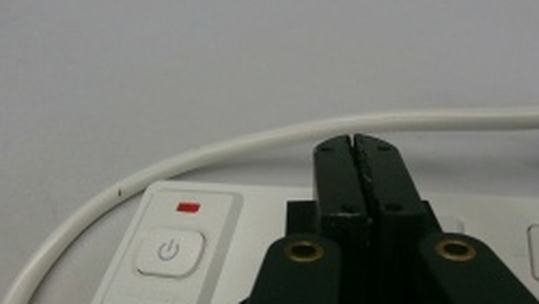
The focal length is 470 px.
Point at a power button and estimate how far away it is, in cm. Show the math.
Position in the image: (171, 246)
Edge pixels: (167, 277), (172, 229)
Span in pixels = sqrt((172 - 167)**2 + (277 - 229)**2) = 48 px
Physical span ~ 1.3 cm
Distance = focal length * physical span / span in pixels = 470 * 1.3 / 48 = 12.7 cm
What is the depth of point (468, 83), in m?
0.18
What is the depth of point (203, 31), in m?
0.24
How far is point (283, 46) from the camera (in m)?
0.21
